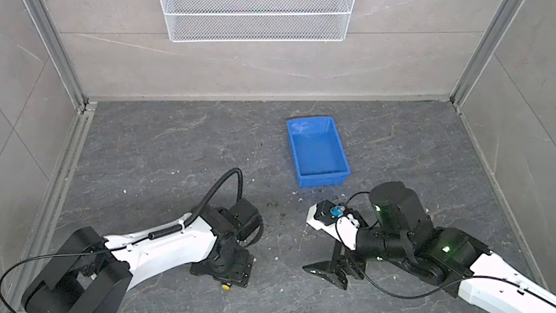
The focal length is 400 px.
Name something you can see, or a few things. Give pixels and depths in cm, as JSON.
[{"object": "white wire mesh basket", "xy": [315, 7], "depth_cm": 90.5}]
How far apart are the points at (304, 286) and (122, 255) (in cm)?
51.3
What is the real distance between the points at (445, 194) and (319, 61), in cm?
49.8
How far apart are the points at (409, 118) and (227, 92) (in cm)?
56.5
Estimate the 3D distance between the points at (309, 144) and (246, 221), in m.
0.443
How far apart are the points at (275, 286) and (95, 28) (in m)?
0.809
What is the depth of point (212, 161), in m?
1.092
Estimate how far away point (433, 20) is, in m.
1.069
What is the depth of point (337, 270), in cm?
65.2
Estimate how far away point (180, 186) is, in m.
1.045
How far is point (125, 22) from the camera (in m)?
1.060
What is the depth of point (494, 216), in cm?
98.6
